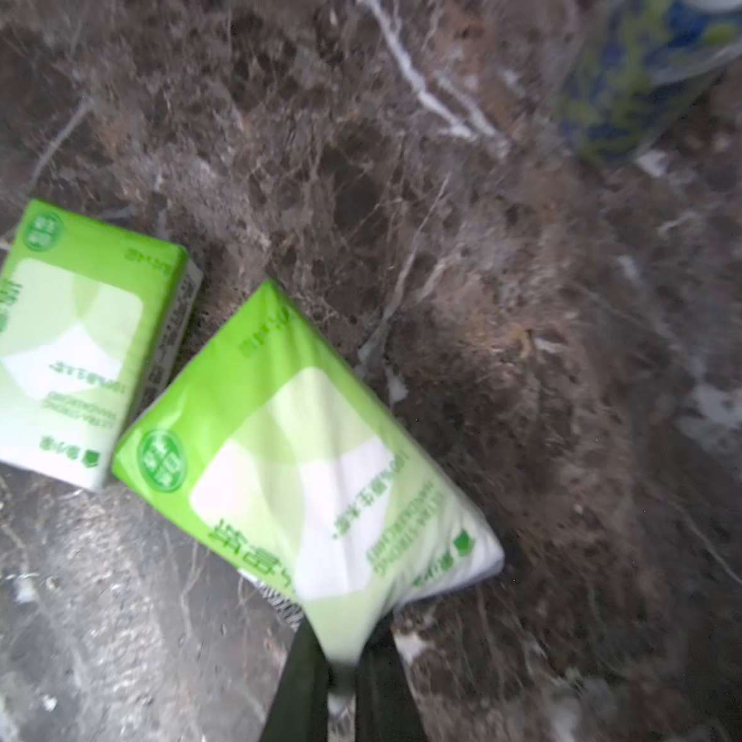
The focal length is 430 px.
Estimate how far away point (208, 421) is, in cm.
8.7
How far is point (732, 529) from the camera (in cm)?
14.1
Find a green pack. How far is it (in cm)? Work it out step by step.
Pixel: (269, 453)
Opposite edges: (185, 368), (401, 603)
Apparent size = √((401 − 185)² + (603 − 368)²) = 319 px
Real size ≈ 6.2 cm
Distance = focal length × real size / apparent size = 430 × 6.2 / 319 = 8.4 cm
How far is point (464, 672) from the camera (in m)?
0.137
